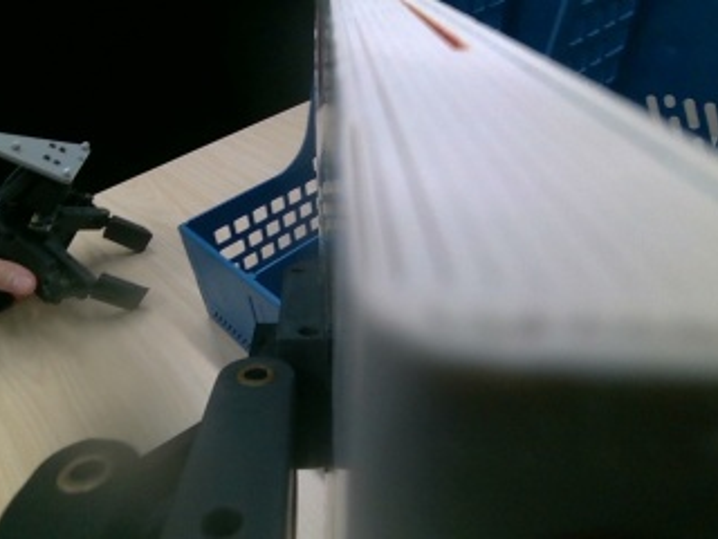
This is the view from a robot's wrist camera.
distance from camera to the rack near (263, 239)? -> Approx. 15.2in.
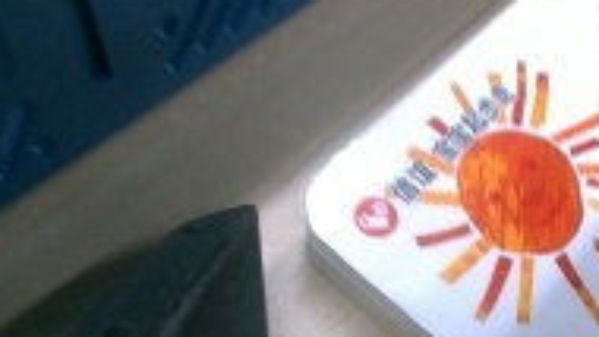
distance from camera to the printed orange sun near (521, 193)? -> Approx. 4.4in.
